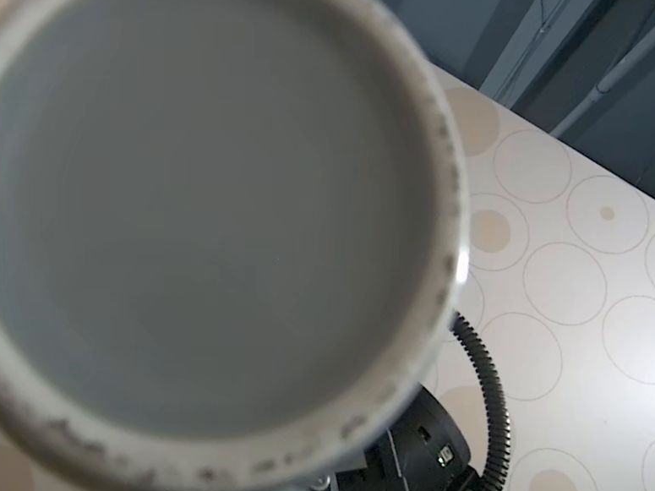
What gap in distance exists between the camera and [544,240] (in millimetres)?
830

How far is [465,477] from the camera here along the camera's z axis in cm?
27.9

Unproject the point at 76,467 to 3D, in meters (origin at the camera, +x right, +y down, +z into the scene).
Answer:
(-0.026, 0.021, 0.056)

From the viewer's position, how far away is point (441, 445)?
0.889 ft

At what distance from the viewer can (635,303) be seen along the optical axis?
0.82m

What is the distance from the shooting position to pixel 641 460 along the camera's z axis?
78.0cm

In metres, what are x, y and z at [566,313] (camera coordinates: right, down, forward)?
(0.304, 0.081, 0.812)

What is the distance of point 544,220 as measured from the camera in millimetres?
836

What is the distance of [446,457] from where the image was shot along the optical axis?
0.27 meters

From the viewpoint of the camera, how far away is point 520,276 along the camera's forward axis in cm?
81.9

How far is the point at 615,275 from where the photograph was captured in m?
0.82

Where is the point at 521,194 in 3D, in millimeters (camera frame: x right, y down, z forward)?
(262, -69, 842)
